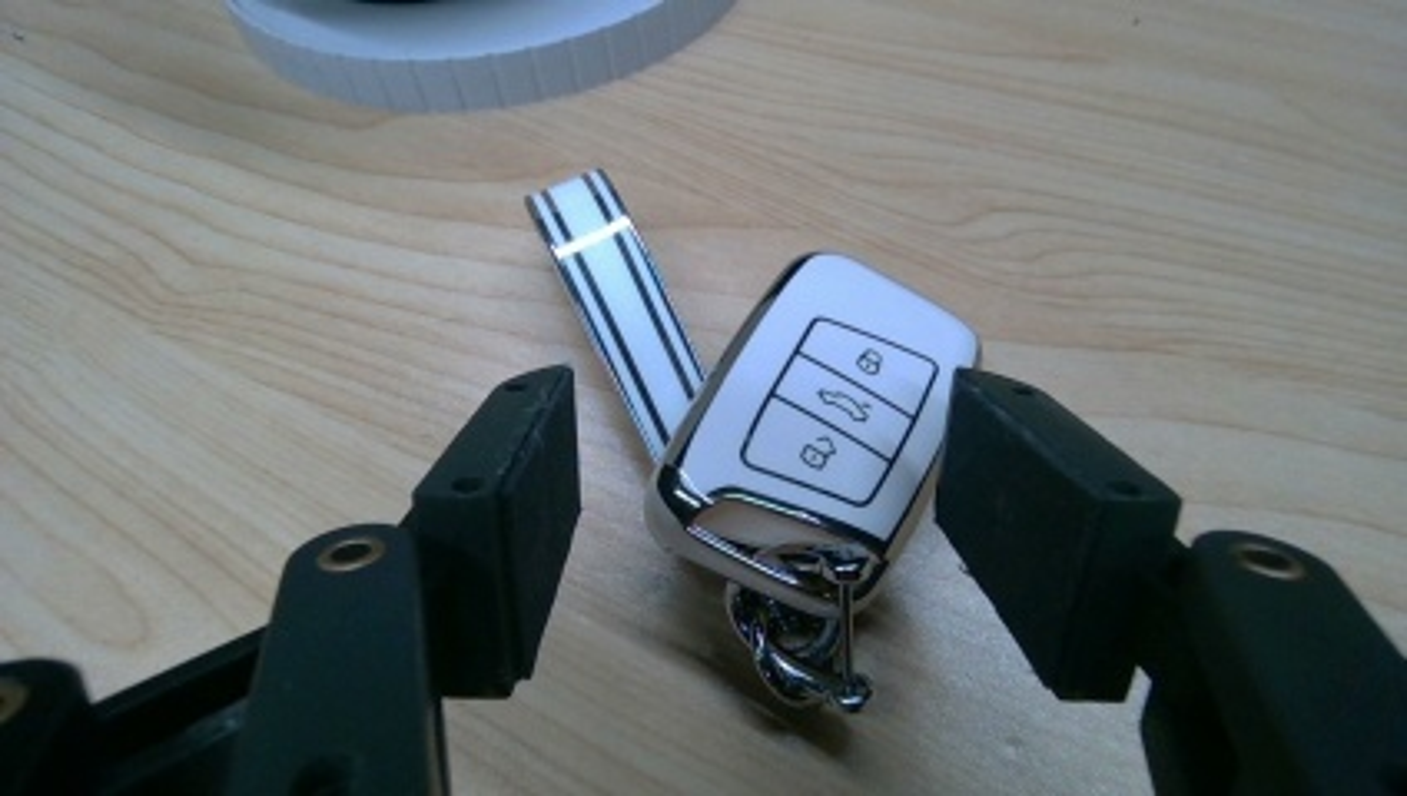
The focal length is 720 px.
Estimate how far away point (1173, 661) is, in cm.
6.5
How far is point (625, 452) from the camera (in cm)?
13.6
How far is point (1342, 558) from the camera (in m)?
0.12
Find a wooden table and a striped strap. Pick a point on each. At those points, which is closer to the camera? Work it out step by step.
Wooden table: pixel (250, 250), depth ≈ 16.8 cm
Striped strap: pixel (605, 300), depth ≈ 13.2 cm
Comparison: 13.2 < 16.8
Answer: striped strap
